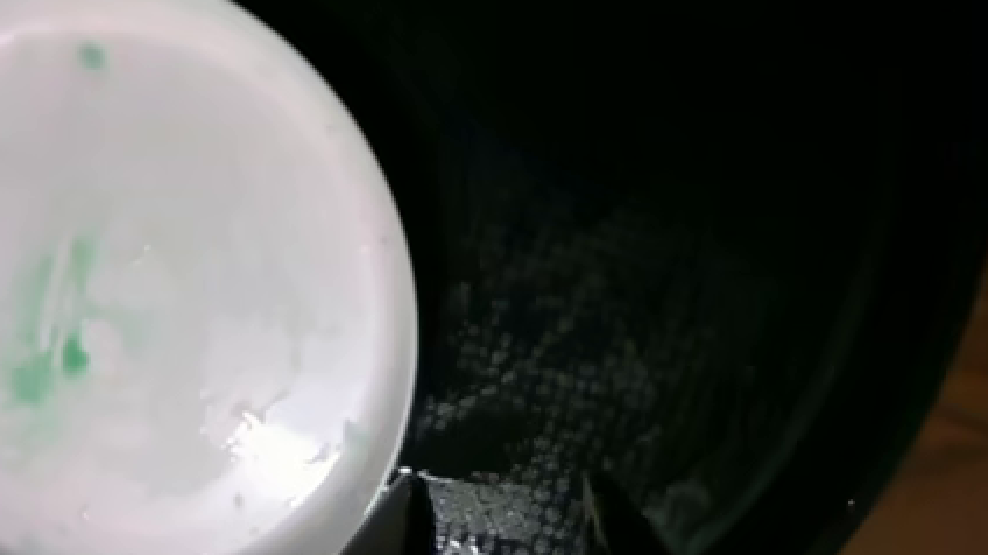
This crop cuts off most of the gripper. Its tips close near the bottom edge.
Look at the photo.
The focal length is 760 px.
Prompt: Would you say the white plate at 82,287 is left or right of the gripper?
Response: left

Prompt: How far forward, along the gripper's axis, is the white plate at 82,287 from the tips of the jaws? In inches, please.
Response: 4.5

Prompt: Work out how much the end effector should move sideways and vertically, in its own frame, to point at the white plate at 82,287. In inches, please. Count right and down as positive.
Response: -4.5, 0.9

